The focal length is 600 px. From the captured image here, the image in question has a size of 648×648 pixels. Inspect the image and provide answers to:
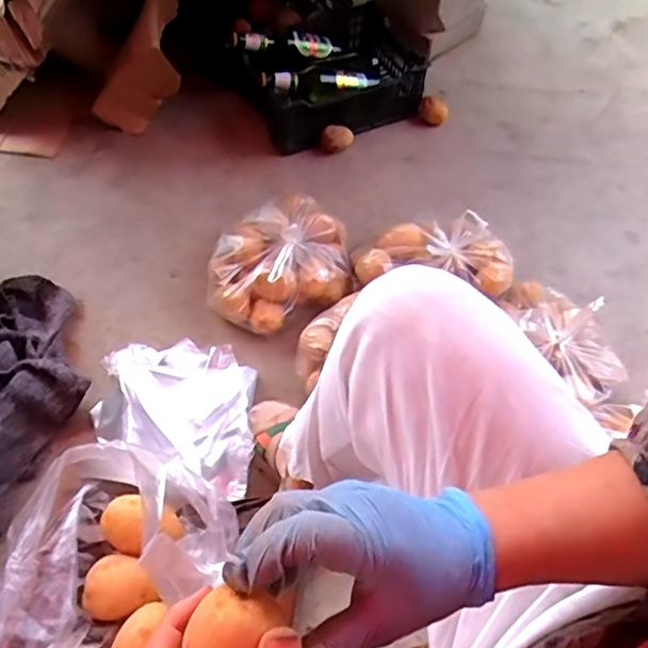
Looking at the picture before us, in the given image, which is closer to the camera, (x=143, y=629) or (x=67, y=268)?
(x=143, y=629)

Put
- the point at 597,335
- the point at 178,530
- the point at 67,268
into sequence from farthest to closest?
the point at 67,268 → the point at 597,335 → the point at 178,530

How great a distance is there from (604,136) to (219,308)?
2.705 ft

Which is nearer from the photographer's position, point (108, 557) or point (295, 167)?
point (108, 557)

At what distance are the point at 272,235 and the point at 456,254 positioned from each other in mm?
295

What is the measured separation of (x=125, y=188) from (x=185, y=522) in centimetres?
75.8

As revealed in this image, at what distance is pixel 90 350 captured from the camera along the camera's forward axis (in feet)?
3.164

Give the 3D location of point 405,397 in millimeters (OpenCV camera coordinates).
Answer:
(63, 56, 460)

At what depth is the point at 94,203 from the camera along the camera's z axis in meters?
1.099

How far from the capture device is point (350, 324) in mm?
498

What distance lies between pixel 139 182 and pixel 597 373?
87.0cm

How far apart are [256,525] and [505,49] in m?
1.213

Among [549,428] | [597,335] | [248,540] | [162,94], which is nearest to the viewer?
[248,540]

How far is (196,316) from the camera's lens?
0.999 m

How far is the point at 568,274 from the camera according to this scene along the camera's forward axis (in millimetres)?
1035

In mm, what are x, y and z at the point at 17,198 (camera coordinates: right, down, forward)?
(-554, -226, 1082)

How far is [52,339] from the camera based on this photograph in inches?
37.20

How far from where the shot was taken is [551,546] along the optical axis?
1.060 feet

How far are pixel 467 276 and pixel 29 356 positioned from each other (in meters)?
0.687

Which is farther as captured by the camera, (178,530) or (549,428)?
(178,530)

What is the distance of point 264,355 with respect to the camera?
0.968m

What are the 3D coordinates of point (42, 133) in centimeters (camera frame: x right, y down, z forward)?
(-56.4, -38.0, 119.7)

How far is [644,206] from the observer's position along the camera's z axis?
1.085 m
